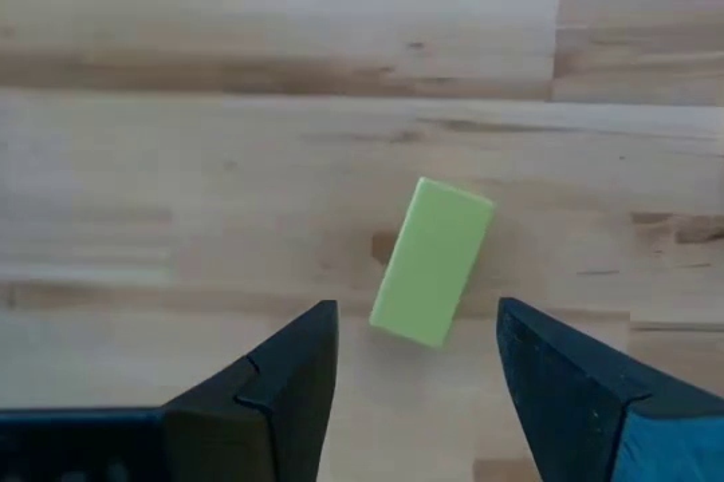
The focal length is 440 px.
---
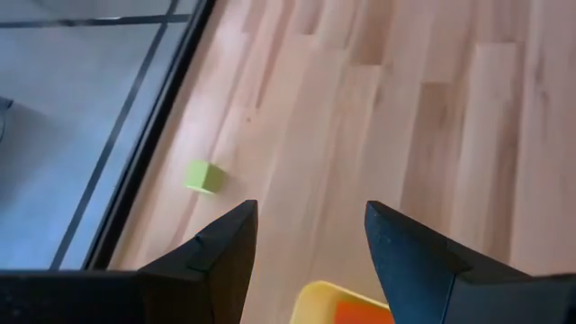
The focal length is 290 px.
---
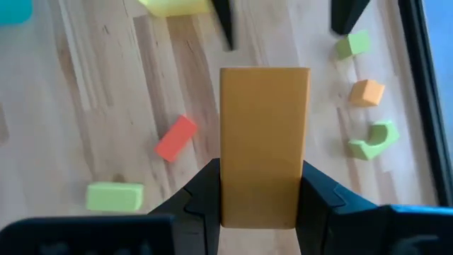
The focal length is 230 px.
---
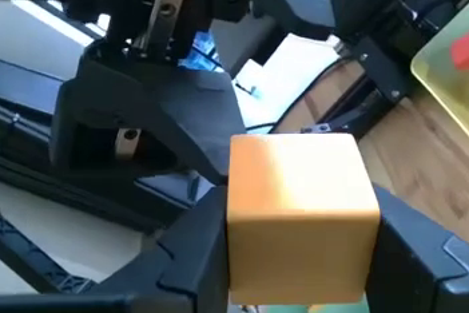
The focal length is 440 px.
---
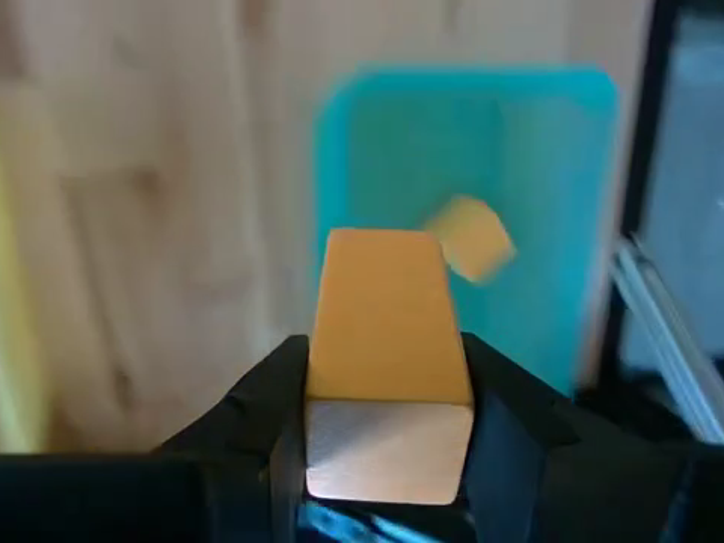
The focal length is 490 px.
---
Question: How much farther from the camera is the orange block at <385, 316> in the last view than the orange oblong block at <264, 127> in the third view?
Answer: 2.1 cm

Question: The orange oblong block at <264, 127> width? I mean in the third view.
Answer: 2.9 cm

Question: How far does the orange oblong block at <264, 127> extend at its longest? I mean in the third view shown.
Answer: 5.9 cm

